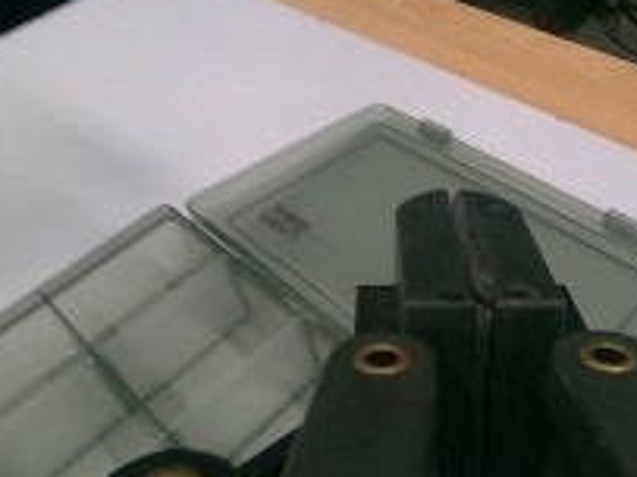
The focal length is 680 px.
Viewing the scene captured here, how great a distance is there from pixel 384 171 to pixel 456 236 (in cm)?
26.8

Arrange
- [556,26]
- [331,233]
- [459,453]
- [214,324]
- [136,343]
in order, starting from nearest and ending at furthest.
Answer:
[459,453] → [136,343] → [214,324] → [331,233] → [556,26]

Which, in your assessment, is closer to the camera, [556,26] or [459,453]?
[459,453]

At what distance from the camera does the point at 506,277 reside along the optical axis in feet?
0.26

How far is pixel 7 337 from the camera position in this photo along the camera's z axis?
0.971 feet

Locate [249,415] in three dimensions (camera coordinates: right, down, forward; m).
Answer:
(-0.025, 0.067, 0.269)

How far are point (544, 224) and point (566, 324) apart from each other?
0.833 ft

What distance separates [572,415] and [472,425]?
17 mm

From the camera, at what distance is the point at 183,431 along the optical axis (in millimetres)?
244

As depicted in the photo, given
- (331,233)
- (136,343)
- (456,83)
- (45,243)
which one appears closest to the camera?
(136,343)

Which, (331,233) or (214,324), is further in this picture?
(331,233)

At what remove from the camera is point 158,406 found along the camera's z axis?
29.7 cm

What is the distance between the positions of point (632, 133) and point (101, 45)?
1.233 feet

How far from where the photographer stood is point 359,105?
1.371 ft

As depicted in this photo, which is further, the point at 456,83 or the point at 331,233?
the point at 456,83

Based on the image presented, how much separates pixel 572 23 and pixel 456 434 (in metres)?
1.66

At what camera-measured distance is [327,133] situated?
1.236 ft

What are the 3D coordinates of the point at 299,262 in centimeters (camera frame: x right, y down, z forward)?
(-0.8, 1.0, 31.8)

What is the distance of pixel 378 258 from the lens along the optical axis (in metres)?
0.32

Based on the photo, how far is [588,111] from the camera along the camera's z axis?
403 millimetres

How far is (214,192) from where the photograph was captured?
34.2cm

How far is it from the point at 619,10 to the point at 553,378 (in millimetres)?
1756

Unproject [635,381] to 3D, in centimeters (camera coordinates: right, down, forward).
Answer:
(3.1, 1.4, 6.4)
